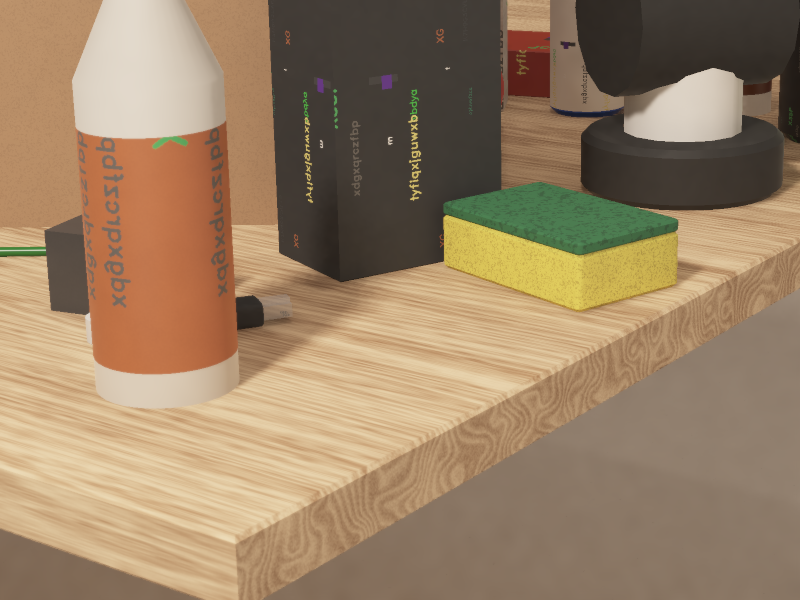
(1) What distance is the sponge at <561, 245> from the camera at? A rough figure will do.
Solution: Roughly 86 cm.
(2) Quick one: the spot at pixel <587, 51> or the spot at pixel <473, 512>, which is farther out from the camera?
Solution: The spot at pixel <473, 512>.
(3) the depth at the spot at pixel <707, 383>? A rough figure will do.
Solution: Roughly 281 cm.
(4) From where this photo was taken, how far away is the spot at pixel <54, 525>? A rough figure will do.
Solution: Roughly 70 cm.
